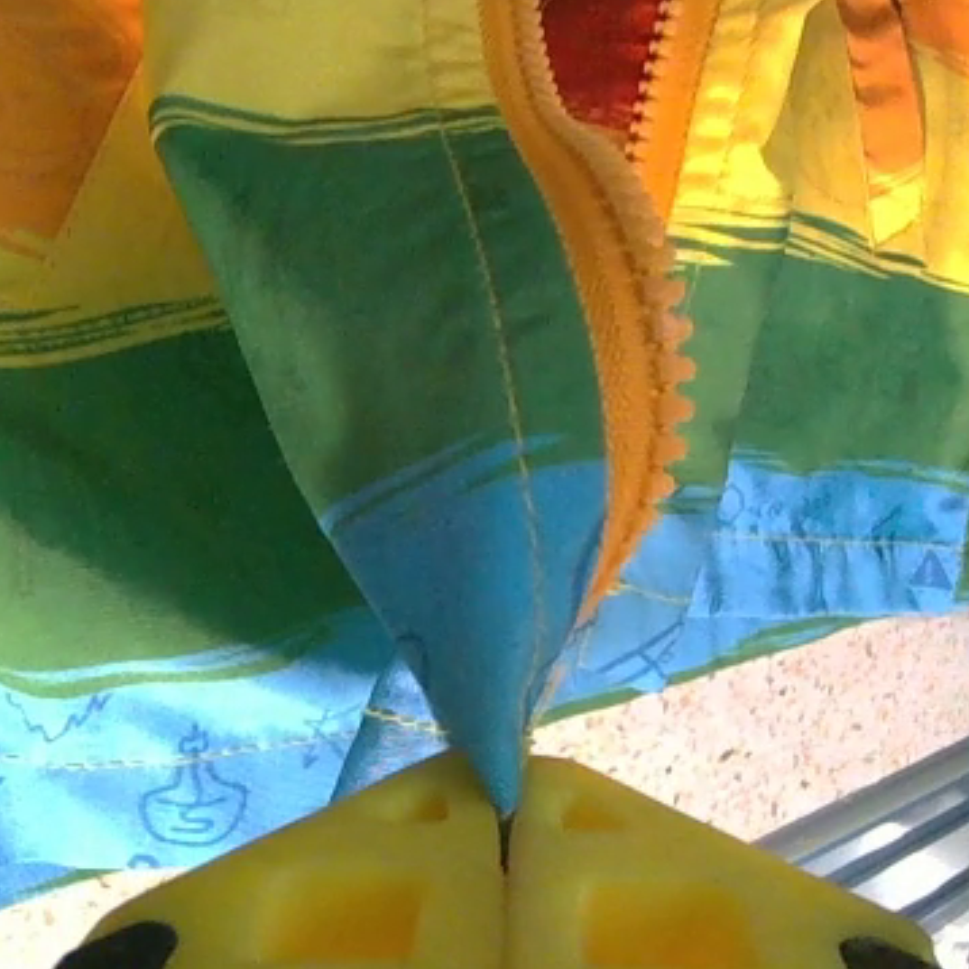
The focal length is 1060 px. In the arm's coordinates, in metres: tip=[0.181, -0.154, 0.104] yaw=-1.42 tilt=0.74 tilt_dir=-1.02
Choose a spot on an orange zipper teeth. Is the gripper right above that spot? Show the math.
Orange zipper teeth: at (607, 217)
Spot straight below the gripper: (151, 580)
Error right in the picture ~ 0.032 m
Error up in the picture ~ 0.052 m
Picture right, in the arm's axes = (cos(yaw), sin(yaw)) = (cos(-1.42), sin(-1.42)) = (0.150, -0.989)
Picture up, in the arm's axes = (-sin(yaw), cos(yaw)) = (0.989, 0.150)
Move = error right * picture right + error up * picture up = 0.032 * (0.150, -0.989) + 0.052 * (0.989, 0.150) = (0.056, -0.024) m
New position = tip + move = (0.181, -0.154) + (0.056, -0.024) = (0.237, -0.178) m
Length of the move = sqrt(0.056**2 + (-0.024)**2) = 0.061 m
Lined up (within 0.02 m)? 0.061 >= 0.02, so no
